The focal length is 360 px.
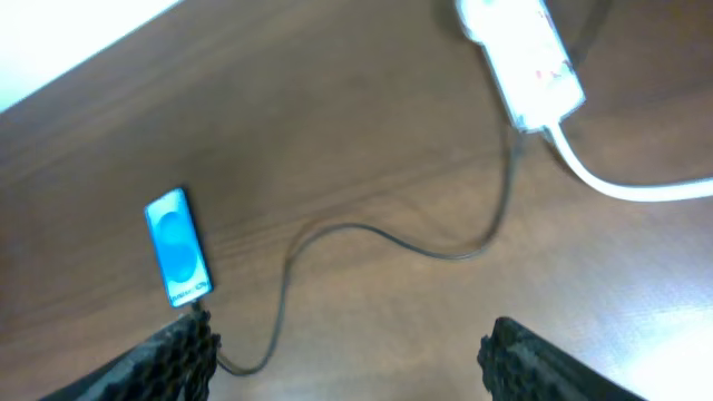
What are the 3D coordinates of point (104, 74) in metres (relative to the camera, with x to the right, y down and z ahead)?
(-0.428, -0.215, 0.615)

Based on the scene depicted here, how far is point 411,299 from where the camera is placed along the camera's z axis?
40.2 centimetres

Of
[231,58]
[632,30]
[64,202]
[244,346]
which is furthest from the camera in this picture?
[64,202]

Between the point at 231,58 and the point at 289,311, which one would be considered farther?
the point at 231,58

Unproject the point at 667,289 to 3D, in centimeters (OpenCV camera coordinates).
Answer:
(29.1, 8.3, 33.1)

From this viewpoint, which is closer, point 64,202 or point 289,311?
point 289,311

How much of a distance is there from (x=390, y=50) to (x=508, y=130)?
175 millimetres

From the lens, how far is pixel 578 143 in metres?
0.368

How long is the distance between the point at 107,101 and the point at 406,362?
0.619m

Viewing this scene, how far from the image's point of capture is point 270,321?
0.454 metres

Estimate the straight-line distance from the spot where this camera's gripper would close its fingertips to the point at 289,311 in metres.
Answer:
0.376

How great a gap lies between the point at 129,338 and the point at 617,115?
2.225 ft

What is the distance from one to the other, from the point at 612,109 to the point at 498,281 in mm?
208

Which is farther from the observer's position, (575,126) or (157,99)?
(157,99)

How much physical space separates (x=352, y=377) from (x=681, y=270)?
343mm

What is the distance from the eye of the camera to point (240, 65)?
52.2 centimetres

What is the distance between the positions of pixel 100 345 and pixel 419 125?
22.19 inches

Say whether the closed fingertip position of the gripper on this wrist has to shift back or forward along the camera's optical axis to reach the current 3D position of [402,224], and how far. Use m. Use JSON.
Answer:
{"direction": "forward", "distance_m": 0.321}

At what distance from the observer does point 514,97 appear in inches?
14.70

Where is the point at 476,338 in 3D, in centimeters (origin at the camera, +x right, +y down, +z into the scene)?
(12.9, 14.5, 37.7)

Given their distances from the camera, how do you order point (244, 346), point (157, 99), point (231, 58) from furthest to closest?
point (157, 99), point (231, 58), point (244, 346)

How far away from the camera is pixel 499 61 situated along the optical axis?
0.379m

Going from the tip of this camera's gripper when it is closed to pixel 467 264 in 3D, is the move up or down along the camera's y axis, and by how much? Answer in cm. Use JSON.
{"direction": "down", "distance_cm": 3.5}

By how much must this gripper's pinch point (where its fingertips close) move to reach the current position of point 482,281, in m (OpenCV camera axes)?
(0.137, 0.052, 0.287)

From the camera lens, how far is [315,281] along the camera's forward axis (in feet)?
1.447

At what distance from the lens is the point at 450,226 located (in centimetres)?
39.9

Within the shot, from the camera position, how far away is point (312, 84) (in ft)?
1.570
